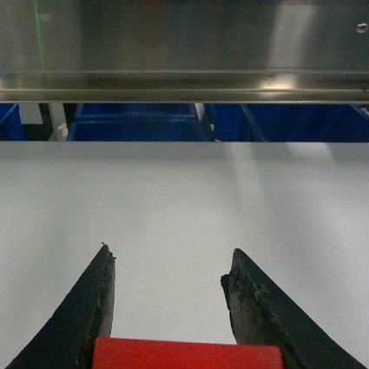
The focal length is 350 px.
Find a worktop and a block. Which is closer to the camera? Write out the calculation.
Worktop: pixel (141, 208), depth ≈ 36.0 cm
Block: pixel (189, 360), depth ≈ 6.2 cm
Depths: 6.2 < 36.0
Answer: block
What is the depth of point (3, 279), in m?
0.30
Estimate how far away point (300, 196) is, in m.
0.37
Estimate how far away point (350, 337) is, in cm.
26.4
